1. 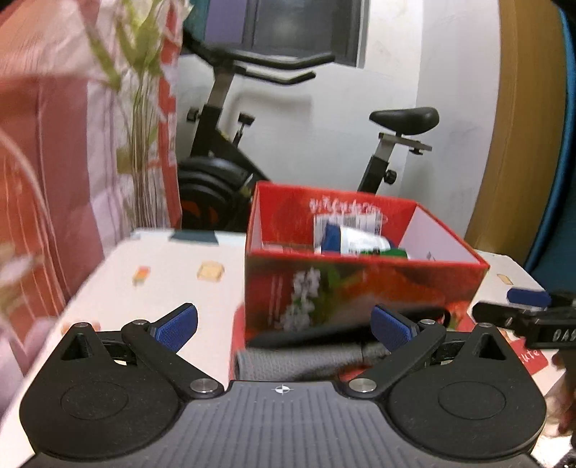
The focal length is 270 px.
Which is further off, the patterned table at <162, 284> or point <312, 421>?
patterned table at <162, 284>

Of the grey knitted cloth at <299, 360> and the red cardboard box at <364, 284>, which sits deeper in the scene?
red cardboard box

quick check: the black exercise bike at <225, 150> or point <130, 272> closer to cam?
point <130, 272>

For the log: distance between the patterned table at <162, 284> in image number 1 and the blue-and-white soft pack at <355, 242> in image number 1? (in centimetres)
30.9

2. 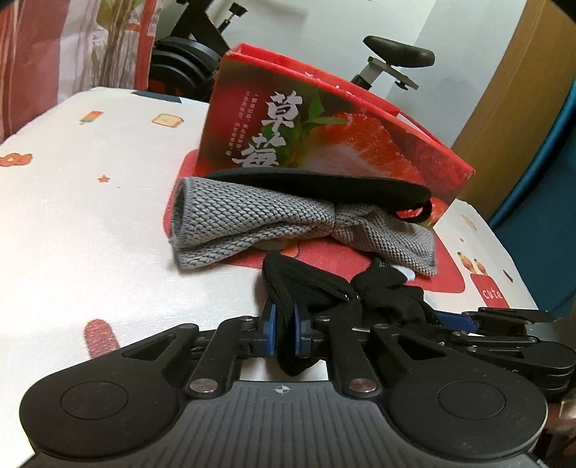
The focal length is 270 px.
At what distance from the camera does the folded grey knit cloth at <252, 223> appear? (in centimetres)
17.8

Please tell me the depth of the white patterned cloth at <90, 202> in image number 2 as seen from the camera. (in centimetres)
17.7

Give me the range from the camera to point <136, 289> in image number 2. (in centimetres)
14.9

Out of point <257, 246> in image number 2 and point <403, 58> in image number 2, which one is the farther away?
point <403, 58> in image number 2

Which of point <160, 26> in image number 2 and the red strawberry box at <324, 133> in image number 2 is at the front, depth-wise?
red strawberry box at <324, 133> in image number 2

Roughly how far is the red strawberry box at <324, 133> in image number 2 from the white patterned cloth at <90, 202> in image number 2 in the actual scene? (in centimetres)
20.9

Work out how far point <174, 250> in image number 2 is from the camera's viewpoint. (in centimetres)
18.1

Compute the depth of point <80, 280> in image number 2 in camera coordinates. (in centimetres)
13.3

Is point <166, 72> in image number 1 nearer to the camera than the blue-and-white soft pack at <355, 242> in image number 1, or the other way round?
blue-and-white soft pack at <355, 242> in image number 1

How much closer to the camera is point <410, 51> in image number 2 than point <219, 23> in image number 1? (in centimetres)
33.9

